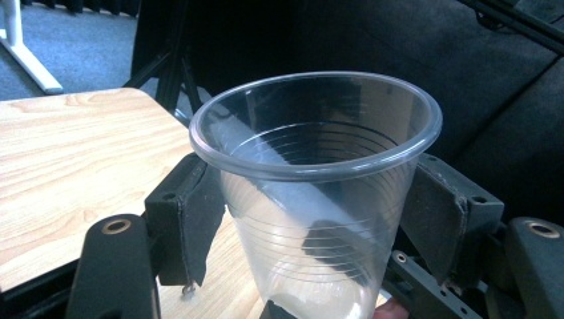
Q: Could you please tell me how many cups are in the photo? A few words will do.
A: Just one cup.
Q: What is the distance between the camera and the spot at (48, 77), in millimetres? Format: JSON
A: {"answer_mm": 1243}
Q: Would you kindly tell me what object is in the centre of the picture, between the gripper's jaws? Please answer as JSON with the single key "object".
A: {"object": "clear cup"}
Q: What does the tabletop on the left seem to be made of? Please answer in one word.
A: Wood
